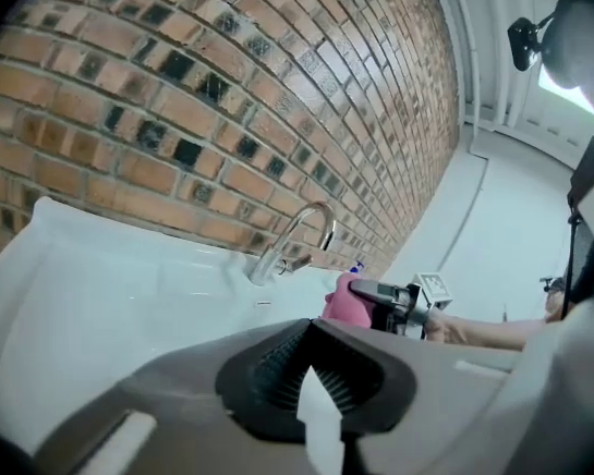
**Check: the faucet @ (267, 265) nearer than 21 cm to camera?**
No

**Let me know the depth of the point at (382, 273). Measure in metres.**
Around 1.255 m

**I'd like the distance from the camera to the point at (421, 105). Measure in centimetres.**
Around 50.8 cm

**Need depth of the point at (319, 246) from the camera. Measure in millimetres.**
Around 275 mm

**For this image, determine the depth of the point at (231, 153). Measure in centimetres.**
Around 29.4 cm

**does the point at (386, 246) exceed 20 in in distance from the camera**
Yes

